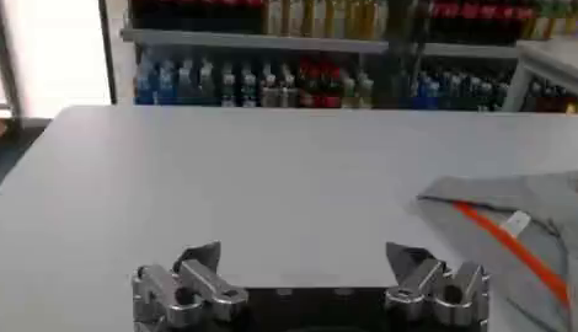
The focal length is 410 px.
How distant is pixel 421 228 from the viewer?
1.399ft

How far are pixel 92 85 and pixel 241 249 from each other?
1.869 m

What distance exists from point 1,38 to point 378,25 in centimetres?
163.2

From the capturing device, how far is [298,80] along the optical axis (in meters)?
1.466

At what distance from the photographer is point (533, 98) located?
1.602 meters

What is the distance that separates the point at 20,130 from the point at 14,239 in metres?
1.969

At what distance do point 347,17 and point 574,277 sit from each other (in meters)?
1.177

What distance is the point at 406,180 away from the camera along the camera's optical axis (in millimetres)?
504

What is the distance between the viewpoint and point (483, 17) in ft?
4.681

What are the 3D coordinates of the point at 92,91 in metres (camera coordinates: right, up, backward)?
(-0.962, 0.364, -1.951)

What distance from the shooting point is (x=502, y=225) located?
0.427 meters

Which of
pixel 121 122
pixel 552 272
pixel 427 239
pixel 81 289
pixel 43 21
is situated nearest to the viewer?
pixel 81 289

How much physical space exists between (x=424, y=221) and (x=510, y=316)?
12.7 centimetres

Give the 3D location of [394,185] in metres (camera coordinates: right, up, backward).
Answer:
(0.126, -0.023, -0.493)

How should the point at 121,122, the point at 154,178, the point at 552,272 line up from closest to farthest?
the point at 552,272 → the point at 154,178 → the point at 121,122

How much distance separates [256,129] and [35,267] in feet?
1.077

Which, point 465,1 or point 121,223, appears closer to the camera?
point 121,223

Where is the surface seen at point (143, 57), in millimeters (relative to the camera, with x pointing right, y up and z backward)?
(-545, 406, -1487)

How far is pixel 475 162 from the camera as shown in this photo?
558 millimetres

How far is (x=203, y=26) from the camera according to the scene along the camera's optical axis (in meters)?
1.289

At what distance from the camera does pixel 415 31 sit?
129.1 cm

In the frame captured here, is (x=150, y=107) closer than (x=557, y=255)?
No

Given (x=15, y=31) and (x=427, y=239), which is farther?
(x=15, y=31)
